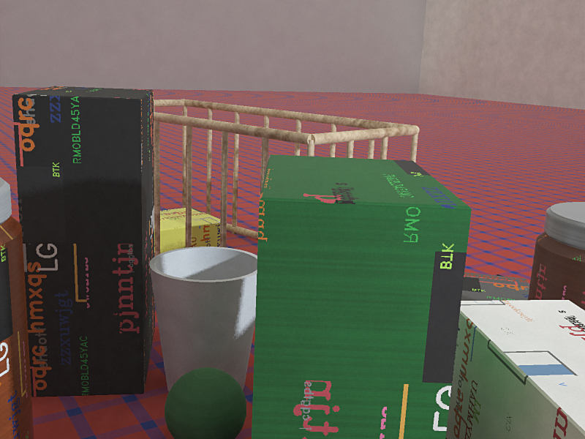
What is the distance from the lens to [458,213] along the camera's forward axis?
0.202m

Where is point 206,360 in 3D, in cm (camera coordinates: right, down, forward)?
(-5.0, 8.1, 37.2)

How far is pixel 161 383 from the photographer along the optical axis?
40.6 centimetres

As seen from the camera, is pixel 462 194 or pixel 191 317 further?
pixel 462 194

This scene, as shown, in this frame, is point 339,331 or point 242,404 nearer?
point 339,331

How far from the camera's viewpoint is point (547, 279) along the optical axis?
1.205ft

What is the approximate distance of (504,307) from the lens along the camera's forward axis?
306 mm

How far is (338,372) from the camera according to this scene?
0.215 metres

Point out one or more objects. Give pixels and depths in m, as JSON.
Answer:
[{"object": "box", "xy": [87, 236], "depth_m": 0.363}, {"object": "ball", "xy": [205, 405], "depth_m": 0.318}, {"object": "cup", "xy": [205, 309], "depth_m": 0.360}]

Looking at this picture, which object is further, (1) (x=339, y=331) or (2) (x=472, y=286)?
(2) (x=472, y=286)

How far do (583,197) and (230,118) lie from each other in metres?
1.344

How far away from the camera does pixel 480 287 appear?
1.731 ft

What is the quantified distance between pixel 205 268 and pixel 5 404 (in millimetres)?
172

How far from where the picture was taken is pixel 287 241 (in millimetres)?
204

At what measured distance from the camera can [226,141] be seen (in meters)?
0.531

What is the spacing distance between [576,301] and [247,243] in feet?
1.392

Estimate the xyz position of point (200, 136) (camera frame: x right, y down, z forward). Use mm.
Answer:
(-238, -215, 1667)

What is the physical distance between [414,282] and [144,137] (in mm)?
222
